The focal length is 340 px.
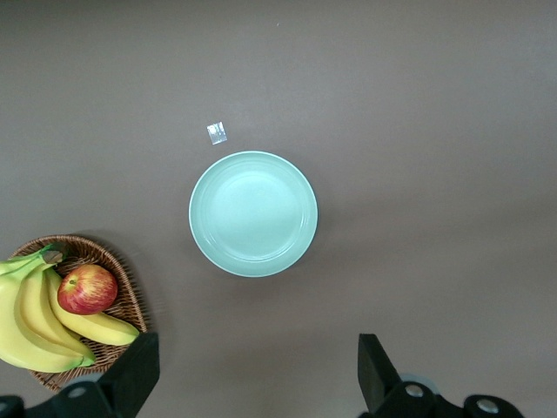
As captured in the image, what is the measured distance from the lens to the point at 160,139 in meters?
0.524

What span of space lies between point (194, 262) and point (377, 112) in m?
0.379

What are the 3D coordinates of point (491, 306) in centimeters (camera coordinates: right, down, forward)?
(36.5, 16.4, 58.1)

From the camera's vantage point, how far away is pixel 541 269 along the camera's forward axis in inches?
22.60

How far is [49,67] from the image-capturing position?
503 mm

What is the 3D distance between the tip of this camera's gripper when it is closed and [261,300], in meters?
0.413

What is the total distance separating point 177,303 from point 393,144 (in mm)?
440

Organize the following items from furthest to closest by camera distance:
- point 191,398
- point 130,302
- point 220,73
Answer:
1. point 191,398
2. point 130,302
3. point 220,73

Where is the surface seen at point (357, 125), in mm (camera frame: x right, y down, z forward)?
(119, -137, 529)

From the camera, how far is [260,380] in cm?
59.1

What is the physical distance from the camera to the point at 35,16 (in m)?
0.492

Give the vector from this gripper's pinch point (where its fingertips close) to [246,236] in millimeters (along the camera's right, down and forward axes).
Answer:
(-46, -24, 383)

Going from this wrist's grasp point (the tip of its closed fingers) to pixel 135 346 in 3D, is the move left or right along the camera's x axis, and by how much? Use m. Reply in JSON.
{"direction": "left", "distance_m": 0.048}

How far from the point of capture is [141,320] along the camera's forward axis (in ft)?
1.749

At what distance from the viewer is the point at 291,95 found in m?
0.519

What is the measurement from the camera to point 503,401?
3.77 inches

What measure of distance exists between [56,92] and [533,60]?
2.421ft

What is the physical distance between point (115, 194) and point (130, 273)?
131mm

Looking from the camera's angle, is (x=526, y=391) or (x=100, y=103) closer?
(x=100, y=103)

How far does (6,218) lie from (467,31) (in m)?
0.779

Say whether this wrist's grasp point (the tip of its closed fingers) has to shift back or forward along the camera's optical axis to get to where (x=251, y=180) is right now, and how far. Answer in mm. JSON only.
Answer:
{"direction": "forward", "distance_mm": 370}

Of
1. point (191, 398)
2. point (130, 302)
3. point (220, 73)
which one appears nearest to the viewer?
point (220, 73)

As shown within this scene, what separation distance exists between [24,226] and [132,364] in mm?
548

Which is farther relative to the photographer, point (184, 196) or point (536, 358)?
point (536, 358)

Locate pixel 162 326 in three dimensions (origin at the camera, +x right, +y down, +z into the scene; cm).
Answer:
(-20.2, 19.2, 57.0)

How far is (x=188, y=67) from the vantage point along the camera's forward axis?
0.509 m

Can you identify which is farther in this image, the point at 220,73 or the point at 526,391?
the point at 526,391
